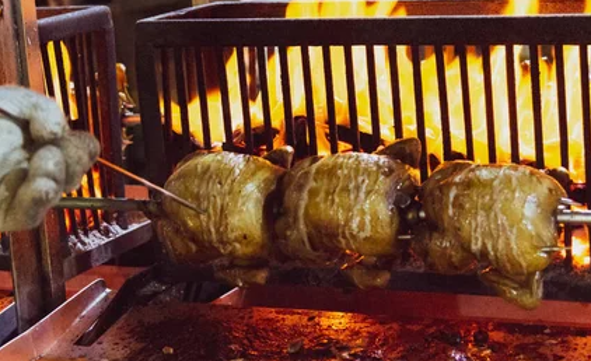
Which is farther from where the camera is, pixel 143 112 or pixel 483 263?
pixel 143 112

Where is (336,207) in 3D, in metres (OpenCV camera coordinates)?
(0.10, 0.07, 2.39)

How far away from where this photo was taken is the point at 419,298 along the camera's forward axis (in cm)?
290

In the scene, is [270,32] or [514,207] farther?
[270,32]

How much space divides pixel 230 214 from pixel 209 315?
56 centimetres

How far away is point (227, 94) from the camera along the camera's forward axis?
277cm

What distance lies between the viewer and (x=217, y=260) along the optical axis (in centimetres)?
266

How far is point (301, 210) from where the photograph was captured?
244 centimetres

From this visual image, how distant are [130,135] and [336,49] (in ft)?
6.61

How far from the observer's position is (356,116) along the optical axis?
8.76 feet

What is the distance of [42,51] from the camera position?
297 centimetres

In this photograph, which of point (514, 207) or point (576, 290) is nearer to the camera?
point (514, 207)

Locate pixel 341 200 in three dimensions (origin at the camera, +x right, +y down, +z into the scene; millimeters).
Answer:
(113, 50, 2393)

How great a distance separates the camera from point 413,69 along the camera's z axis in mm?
2538

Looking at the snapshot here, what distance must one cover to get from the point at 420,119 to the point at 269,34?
18.7 inches

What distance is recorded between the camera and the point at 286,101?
270 centimetres

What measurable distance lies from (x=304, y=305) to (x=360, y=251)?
0.71 meters

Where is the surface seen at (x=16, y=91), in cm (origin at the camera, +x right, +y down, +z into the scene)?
(-57, -18, 196)

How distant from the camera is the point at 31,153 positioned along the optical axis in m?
1.95

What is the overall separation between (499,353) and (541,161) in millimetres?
520

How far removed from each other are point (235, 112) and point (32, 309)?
101 centimetres
